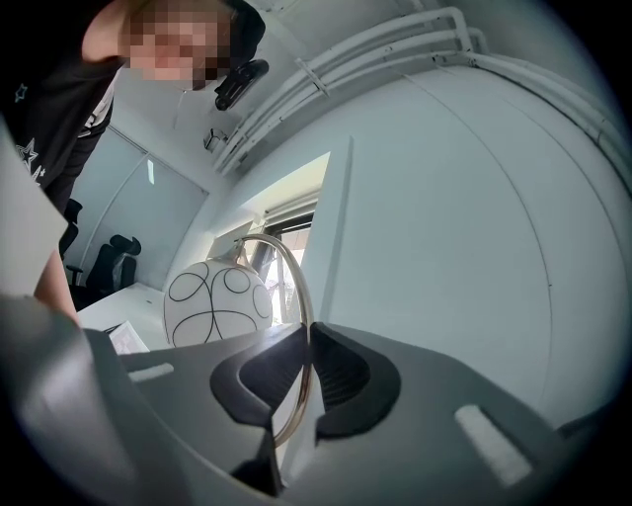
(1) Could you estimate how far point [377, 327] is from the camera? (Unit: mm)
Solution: 238 mm.
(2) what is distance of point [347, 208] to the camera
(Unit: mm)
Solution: Estimated at 409 mm.
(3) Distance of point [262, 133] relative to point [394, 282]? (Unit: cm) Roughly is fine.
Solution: I'd say 191 cm.
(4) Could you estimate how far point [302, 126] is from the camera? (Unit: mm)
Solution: The camera is 1391 mm from point [302, 126].
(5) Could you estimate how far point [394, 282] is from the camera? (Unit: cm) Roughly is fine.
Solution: It's roughly 26 cm from the lens.
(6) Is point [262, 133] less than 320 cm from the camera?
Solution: yes
